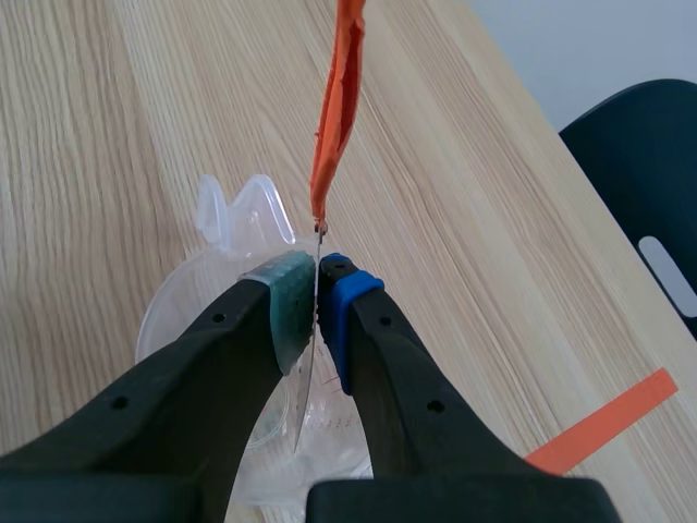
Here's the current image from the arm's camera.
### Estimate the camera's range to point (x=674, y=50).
74.6 centimetres or so.

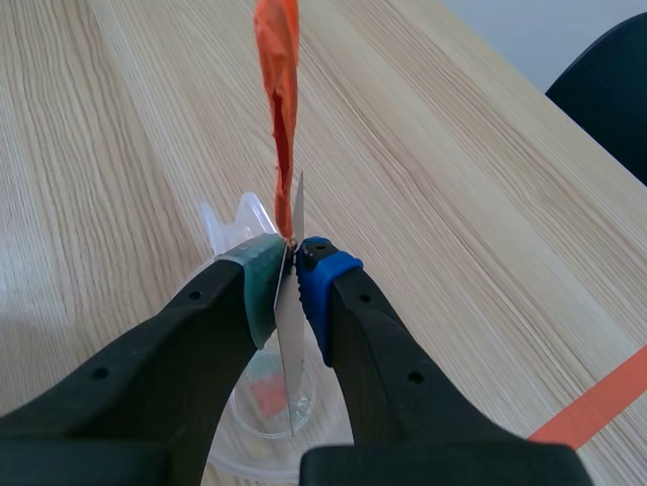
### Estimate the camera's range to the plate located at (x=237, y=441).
20.9 centimetres or so.

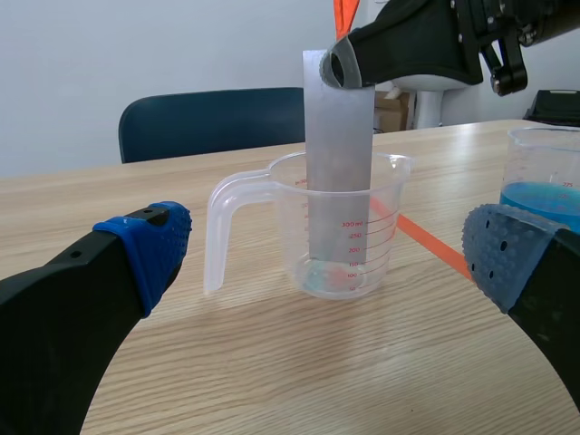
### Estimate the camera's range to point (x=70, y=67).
104.6 centimetres or so.

